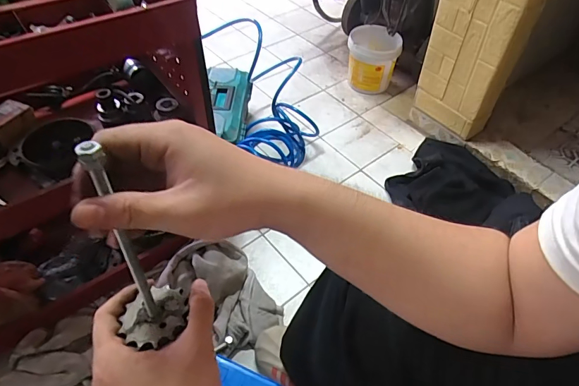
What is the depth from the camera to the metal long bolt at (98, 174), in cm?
27.9
